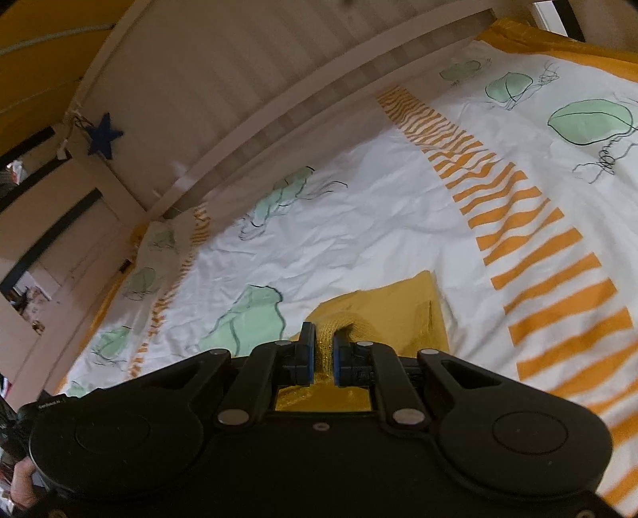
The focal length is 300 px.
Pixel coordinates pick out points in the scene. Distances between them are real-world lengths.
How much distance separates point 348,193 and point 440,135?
19.6 cm

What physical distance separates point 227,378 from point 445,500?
6.7 cm

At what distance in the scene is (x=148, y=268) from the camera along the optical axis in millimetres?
921

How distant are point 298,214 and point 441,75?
0.56 meters

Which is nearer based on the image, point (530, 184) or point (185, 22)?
point (530, 184)

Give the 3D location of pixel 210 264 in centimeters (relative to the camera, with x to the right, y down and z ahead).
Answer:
(-29.1, 0.7, 73.7)

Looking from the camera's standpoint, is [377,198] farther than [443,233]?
Yes

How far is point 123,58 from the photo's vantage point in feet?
2.65

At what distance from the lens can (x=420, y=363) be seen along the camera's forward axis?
0.09 meters

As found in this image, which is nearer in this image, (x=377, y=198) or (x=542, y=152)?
(x=542, y=152)

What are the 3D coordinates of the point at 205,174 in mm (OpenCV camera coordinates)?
(-476, -354, 1109)

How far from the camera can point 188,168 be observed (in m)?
1.14

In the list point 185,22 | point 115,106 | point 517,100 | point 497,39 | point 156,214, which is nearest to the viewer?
point 517,100

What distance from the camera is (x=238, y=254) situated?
26.42 inches

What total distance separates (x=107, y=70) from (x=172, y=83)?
0.39 m

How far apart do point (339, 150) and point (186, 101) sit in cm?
70.0

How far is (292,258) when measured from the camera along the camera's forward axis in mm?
472

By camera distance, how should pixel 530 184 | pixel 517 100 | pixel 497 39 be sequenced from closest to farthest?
pixel 530 184 → pixel 517 100 → pixel 497 39

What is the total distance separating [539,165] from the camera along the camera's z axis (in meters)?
0.26

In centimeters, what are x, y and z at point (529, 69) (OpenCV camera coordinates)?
(42.0, -39.1, 39.9)

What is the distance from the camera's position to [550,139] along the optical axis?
26.8 cm

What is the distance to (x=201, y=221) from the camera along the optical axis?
3.463 ft

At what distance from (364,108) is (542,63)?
1.724 ft
